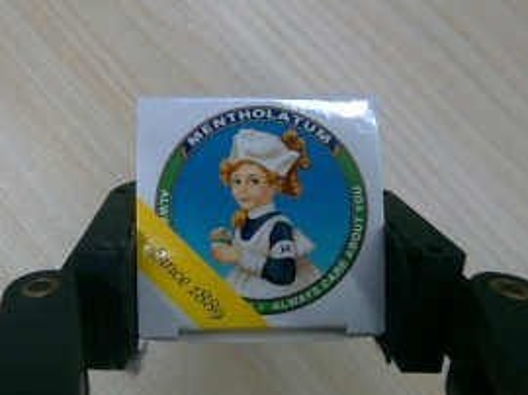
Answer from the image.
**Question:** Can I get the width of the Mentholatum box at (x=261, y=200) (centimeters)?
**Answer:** 4.7 cm.

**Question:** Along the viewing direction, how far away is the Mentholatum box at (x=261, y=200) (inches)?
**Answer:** 3.2 in.

